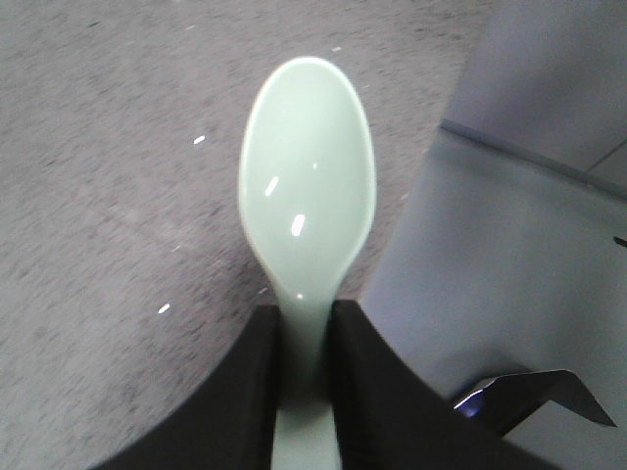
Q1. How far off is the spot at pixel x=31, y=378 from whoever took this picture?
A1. Approximately 28.2 centimetres.

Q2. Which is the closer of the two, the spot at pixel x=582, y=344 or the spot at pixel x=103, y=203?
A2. Should be the spot at pixel x=103, y=203.

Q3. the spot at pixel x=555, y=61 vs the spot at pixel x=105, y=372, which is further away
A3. It's the spot at pixel x=555, y=61.

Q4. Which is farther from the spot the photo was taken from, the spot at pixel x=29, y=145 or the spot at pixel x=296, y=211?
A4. It would be the spot at pixel x=29, y=145.

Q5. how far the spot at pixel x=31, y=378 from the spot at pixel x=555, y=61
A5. Around 86.4 centimetres, point to point.

